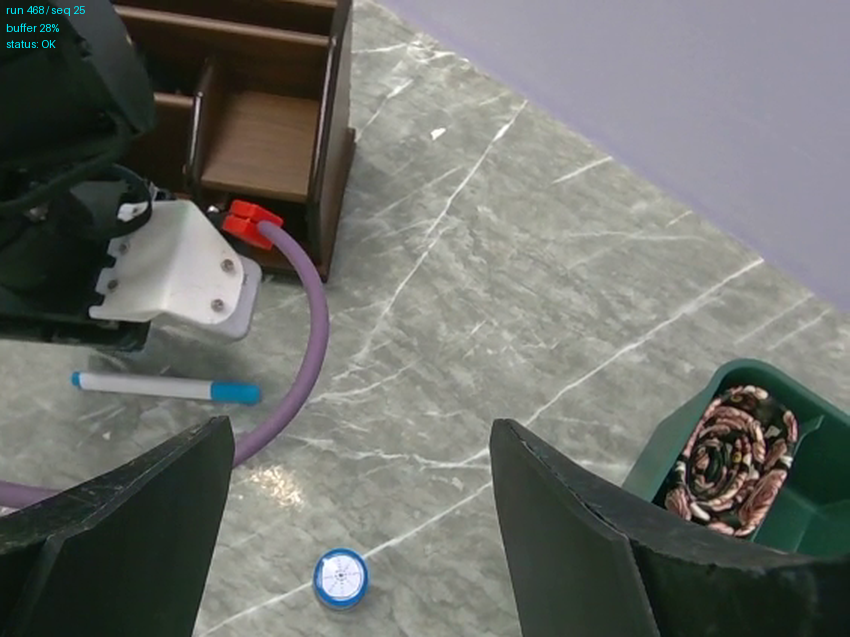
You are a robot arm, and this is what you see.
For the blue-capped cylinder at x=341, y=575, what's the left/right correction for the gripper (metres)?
0.014 m to the left
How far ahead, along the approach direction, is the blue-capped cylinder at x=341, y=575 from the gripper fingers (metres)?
0.025 m
